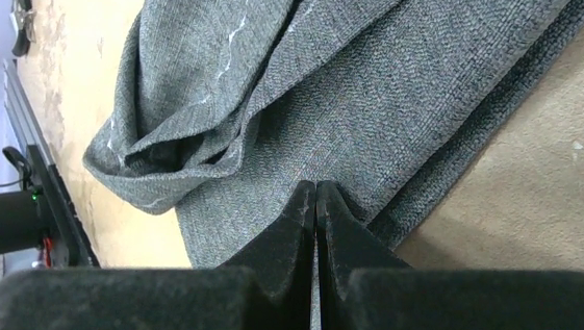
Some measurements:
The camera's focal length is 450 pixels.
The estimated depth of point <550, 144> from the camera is 0.097 m.
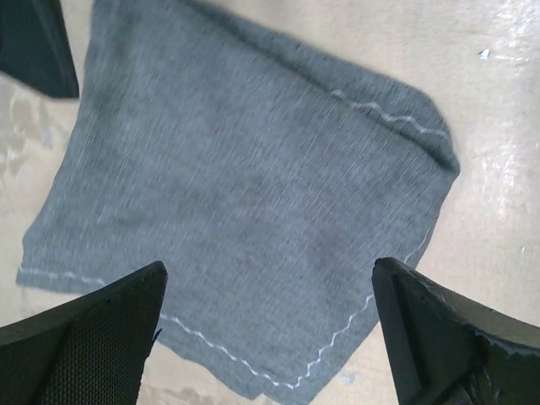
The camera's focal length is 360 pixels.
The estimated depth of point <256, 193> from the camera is 0.244 m.
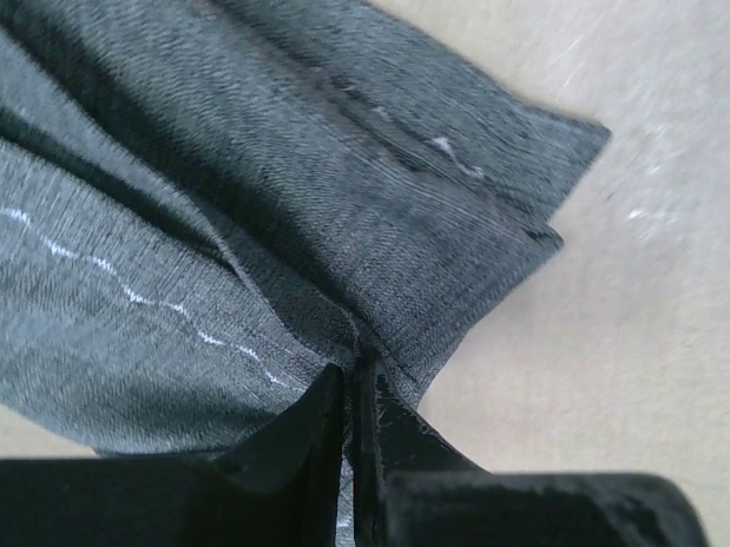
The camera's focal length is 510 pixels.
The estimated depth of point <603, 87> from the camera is 0.111 m.
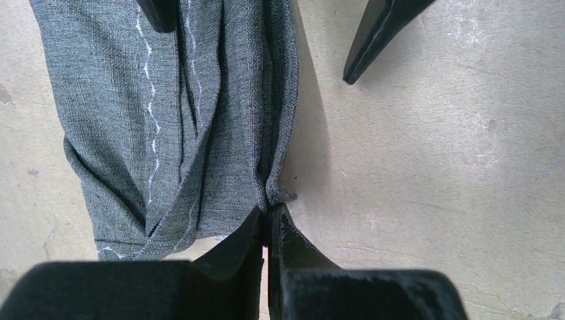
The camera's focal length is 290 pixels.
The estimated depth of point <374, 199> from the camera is 0.162 m.
